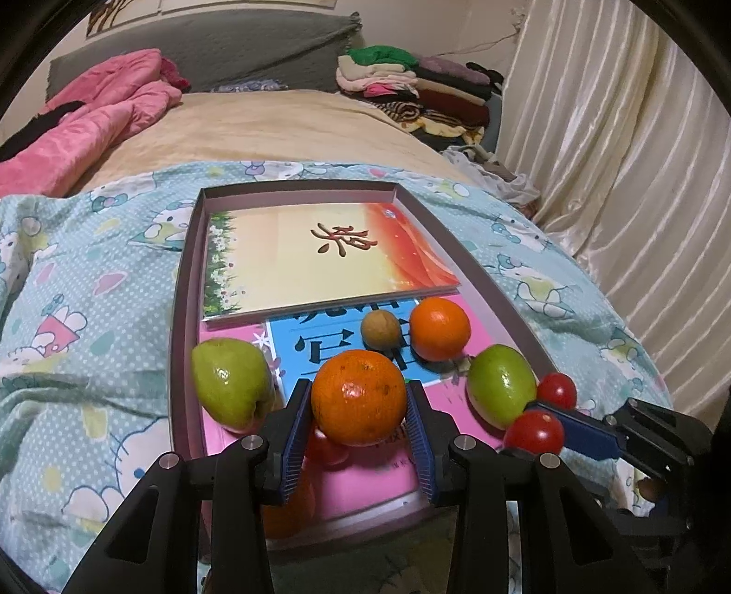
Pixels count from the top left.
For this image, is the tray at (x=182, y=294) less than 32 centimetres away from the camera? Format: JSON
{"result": true}
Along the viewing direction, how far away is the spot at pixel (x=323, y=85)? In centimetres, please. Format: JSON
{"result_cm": 144.5}
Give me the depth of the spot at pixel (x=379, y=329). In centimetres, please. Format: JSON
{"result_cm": 17.1}
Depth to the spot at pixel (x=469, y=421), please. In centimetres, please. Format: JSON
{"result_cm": 15.5}
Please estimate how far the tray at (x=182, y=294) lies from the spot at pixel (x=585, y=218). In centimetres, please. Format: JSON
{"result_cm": 151.8}
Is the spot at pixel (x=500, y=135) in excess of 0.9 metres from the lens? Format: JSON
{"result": true}
